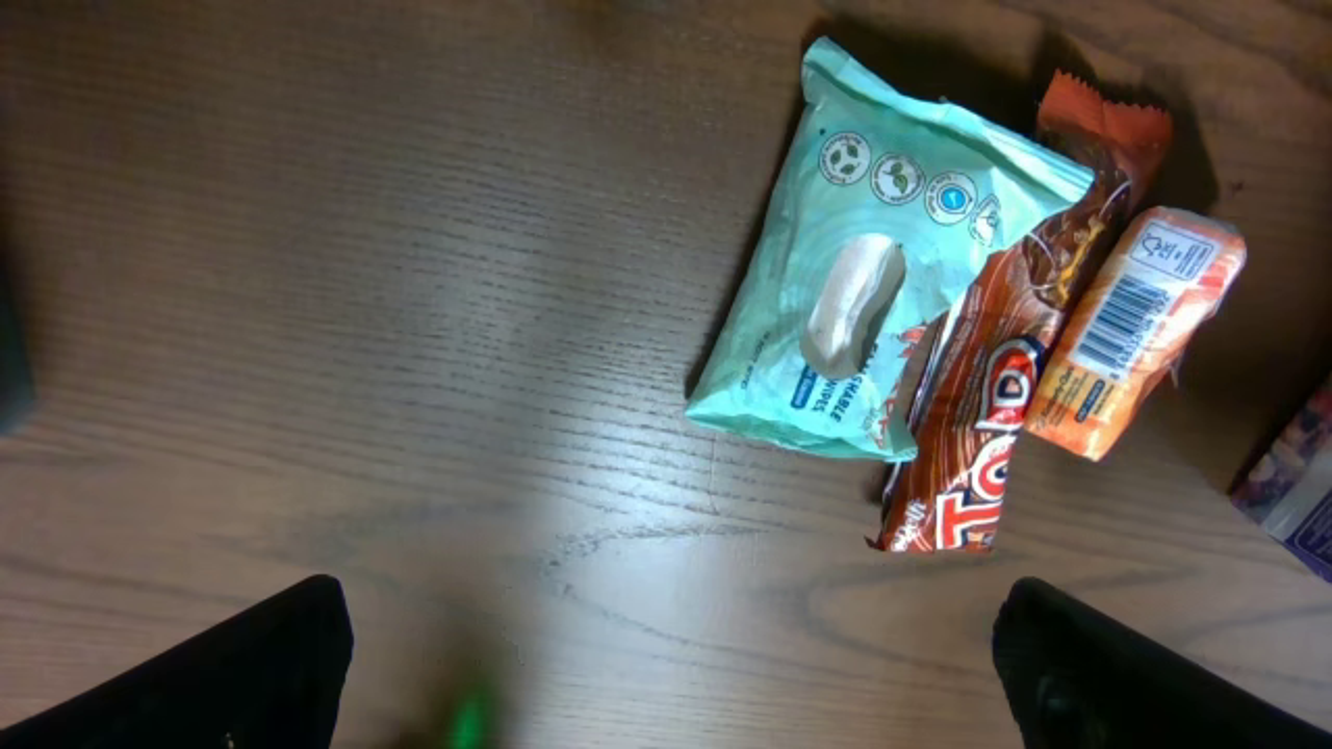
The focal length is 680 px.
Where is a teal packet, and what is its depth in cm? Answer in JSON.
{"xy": [912, 188], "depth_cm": 17.9}
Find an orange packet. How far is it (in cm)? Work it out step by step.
Pixel: (1168, 273)
Endpoints: (1059, 443), (1204, 217)
Size in the image = √((1204 − 1059)² + (443 − 217)²) = 269 px
Physical size ≈ 7.9 cm
Distance from the camera = focal length × physical size ÷ size in the image = 680 × 7.9 ÷ 269 = 20.0 cm
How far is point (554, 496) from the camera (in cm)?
27.0
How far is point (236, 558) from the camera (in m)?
0.281
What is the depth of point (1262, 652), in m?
0.329
